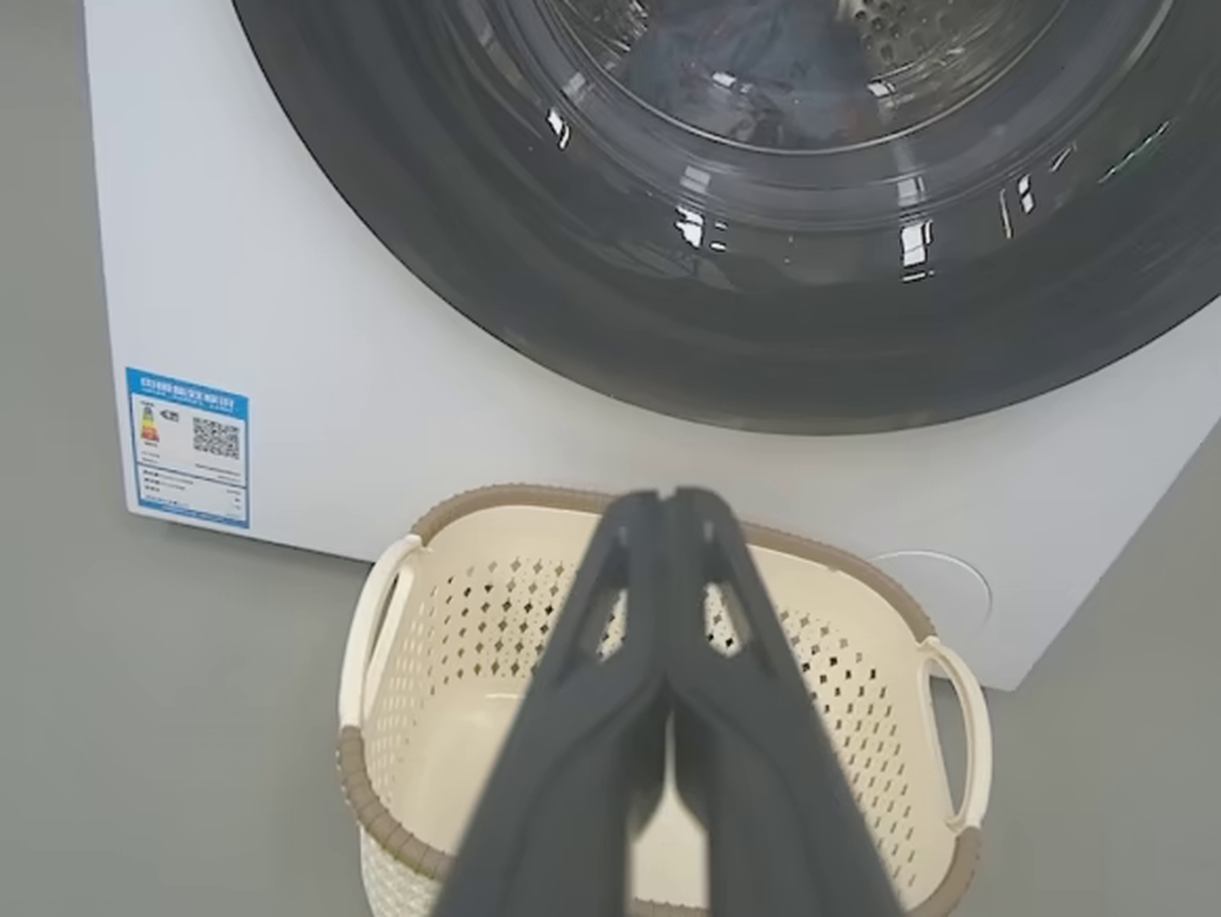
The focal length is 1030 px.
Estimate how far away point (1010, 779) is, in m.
0.618
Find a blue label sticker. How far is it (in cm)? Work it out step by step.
Position in the image: (187, 418)
Opposite edges: (133, 446), (244, 449)
Span in the image = sqrt((244 - 133)^2 + (449 - 446)^2) = 111 px
Physical span ≈ 6.4 cm
Depth = focal length * physical span / span in the image = 1030 * 6.4 / 111 = 59.4 cm
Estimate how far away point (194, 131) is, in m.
0.457
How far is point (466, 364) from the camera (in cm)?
52.6
